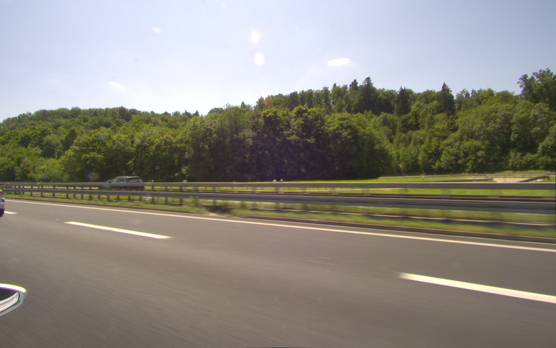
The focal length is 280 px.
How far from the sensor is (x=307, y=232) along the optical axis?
342 inches

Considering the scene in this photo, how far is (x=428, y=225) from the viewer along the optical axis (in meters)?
8.94

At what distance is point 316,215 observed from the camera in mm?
11100

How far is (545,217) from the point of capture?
8.61 m

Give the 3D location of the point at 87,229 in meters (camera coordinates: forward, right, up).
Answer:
(9.15, -6.13, -1.54)

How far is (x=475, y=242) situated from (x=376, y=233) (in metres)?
2.47

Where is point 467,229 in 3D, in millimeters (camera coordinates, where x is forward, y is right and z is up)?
(8401, 5599, -1418)

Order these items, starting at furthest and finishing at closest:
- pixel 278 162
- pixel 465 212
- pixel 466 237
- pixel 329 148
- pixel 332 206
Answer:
pixel 329 148 → pixel 278 162 → pixel 332 206 → pixel 465 212 → pixel 466 237

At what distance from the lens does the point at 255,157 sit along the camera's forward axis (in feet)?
178

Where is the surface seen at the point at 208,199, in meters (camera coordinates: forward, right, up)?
(16.52, -4.08, -1.15)

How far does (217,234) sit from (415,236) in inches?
225

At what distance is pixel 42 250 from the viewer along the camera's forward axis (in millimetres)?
6180

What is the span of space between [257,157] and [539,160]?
7722cm

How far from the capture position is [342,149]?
55.4m

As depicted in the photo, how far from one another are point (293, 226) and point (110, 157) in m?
73.1

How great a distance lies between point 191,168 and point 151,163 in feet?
43.8

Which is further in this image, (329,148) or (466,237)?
(329,148)

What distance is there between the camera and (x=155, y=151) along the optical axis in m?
61.3

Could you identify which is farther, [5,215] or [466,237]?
[5,215]

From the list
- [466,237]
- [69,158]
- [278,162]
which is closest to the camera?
[466,237]

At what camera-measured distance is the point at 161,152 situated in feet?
205

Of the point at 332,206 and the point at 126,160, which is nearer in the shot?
the point at 332,206

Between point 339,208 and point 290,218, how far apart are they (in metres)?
2.15
